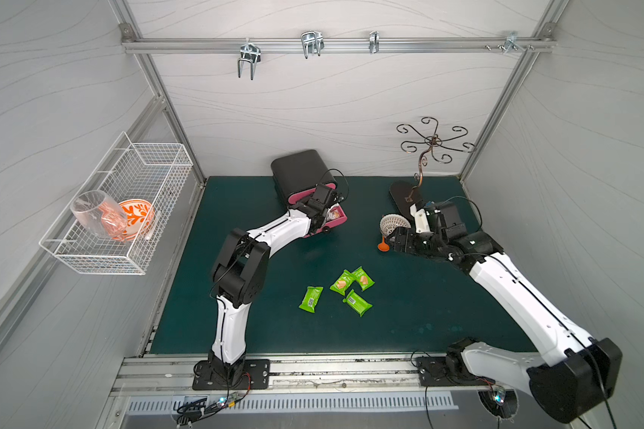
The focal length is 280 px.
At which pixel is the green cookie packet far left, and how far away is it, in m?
(312, 294), 0.874 m
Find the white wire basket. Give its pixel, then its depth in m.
(132, 193), 0.758 m
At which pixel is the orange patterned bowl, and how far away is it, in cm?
(141, 215), 68.5 cm
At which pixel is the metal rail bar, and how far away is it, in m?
(486, 45), 0.806 m
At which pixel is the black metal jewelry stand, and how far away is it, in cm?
(434, 141), 90.5 cm
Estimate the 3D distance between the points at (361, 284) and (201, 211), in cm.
70.7
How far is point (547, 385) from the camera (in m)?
0.425
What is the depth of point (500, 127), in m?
1.039
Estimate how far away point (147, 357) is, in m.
0.803
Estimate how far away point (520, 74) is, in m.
0.900
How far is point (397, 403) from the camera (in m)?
0.715
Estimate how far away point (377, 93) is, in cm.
97.8
